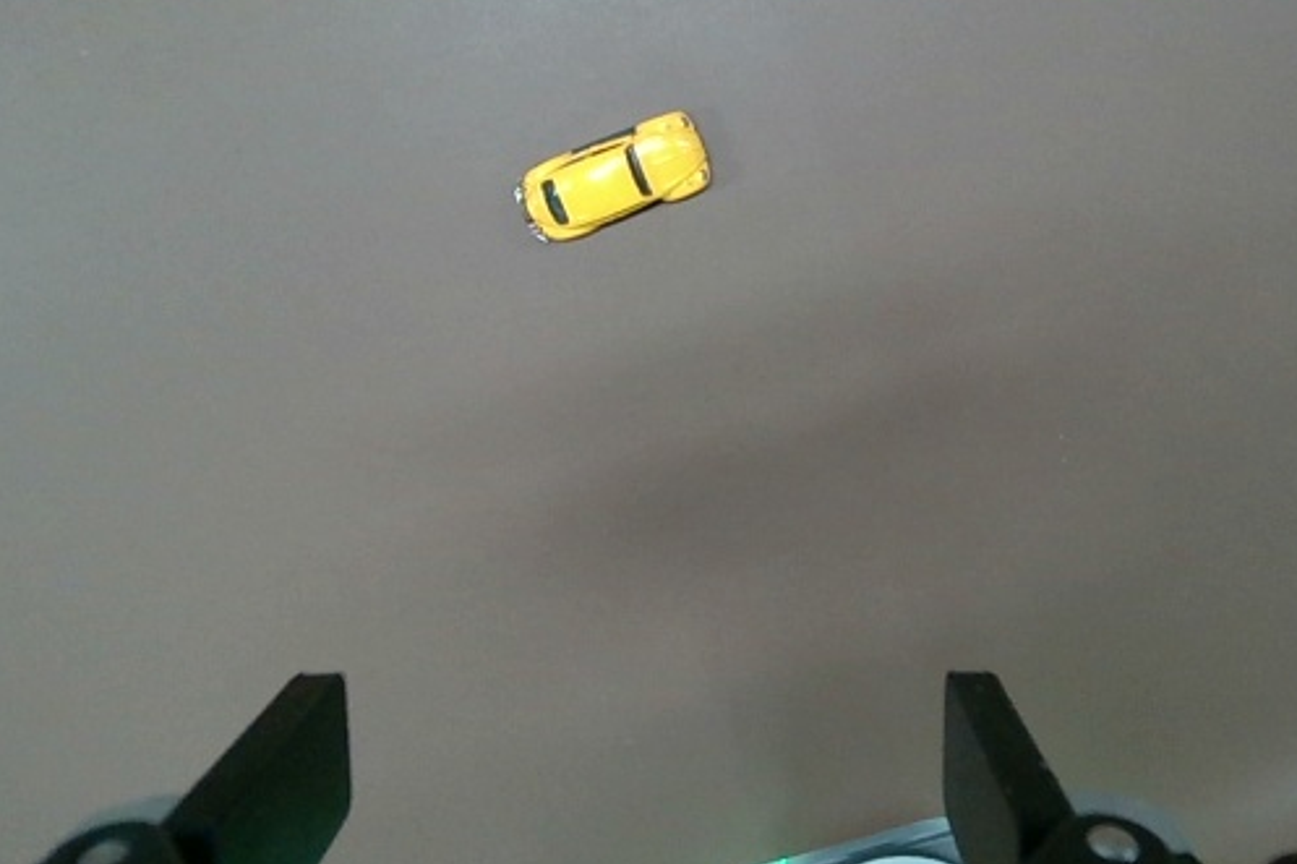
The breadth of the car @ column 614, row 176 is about 4 centimetres.
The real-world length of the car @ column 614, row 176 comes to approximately 11 centimetres.
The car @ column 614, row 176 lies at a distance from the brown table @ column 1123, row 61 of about 30 centimetres.
